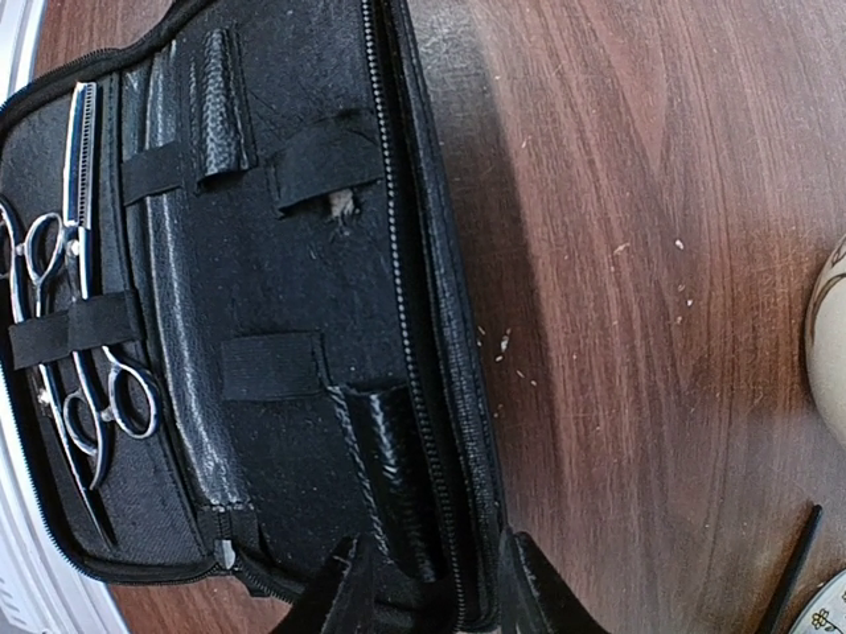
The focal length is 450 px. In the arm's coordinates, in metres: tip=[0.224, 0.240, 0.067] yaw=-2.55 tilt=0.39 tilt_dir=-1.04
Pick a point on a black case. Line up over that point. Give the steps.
Black case: at (278, 256)
Spot straight below the gripper: (436, 544)
Gap right in the picture ≈ -0.041 m
Gap up in the picture ≈ 0.070 m
Picture right, in the arm's axes = (cos(yaw), sin(yaw)) = (cos(-2.55), sin(-2.55)) = (-0.830, -0.558)
Picture up, in the arm's axes = (-sin(yaw), cos(yaw)) = (0.558, -0.830)
Move = gap right * picture right + gap up * picture up = -0.041 * (-0.830, -0.558) + 0.070 * (0.558, -0.830) = (0.073, -0.035) m
New position = tip + move = (0.224, 0.240) + (0.073, -0.035) = (0.297, 0.205) m
Distance to move = sqrt(0.073^2 + (-0.035)^2) = 0.081 m
Lined up before the move (within 0.02 m)? 0.081 >= 0.02, so no
